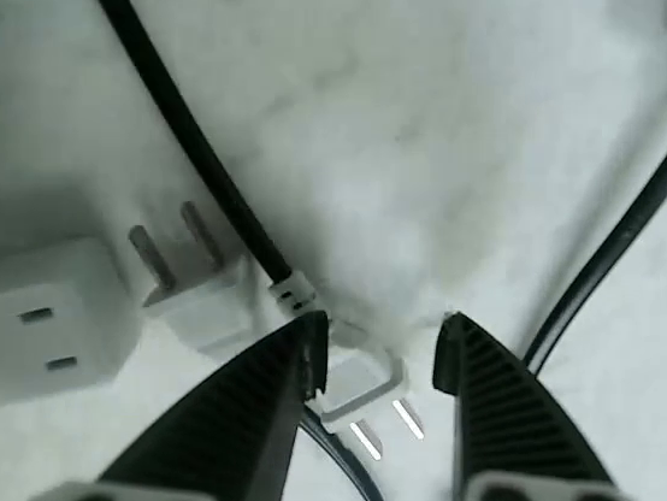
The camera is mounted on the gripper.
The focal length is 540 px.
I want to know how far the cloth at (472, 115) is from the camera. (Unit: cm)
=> About 11.4 cm
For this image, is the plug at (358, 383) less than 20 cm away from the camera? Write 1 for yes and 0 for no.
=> 1
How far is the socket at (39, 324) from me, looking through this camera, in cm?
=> About 11.5 cm
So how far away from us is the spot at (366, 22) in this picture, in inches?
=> About 4.3 in
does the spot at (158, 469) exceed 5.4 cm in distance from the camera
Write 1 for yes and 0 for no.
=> 1
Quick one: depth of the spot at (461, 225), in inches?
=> About 4.9 in
